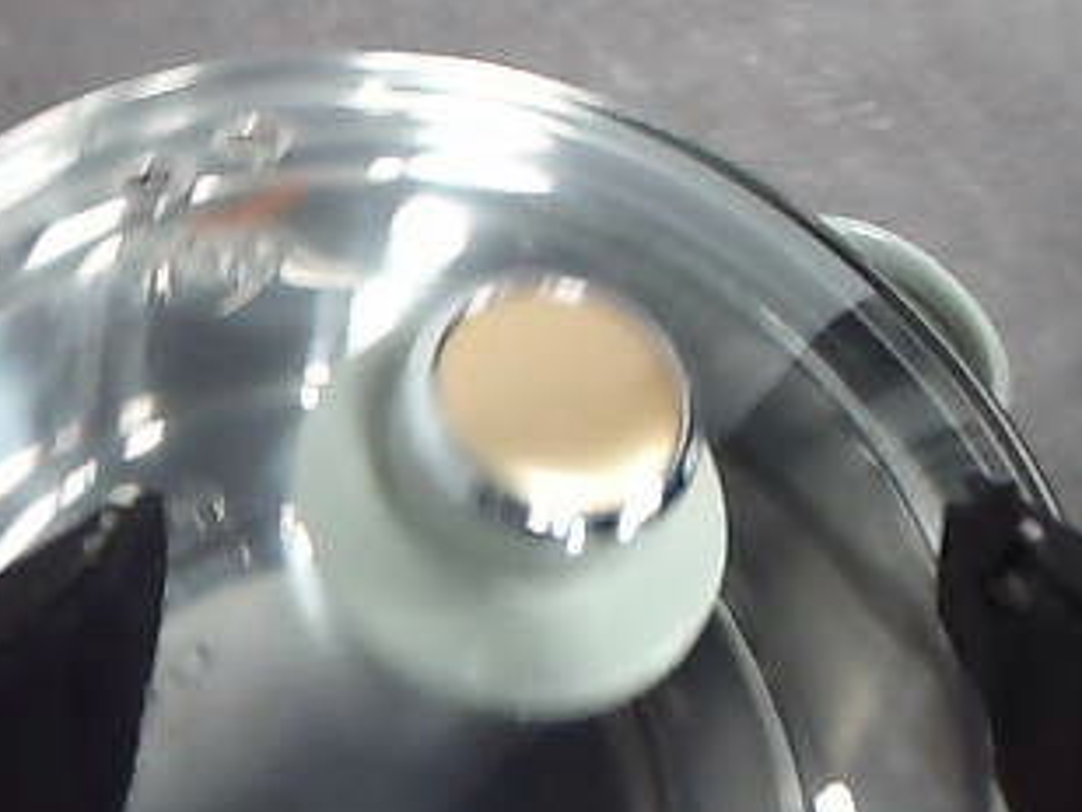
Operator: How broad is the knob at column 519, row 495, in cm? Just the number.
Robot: 6.1
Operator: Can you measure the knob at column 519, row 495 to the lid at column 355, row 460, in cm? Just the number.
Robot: 3.6
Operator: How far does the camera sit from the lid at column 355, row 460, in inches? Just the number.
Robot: 9.8
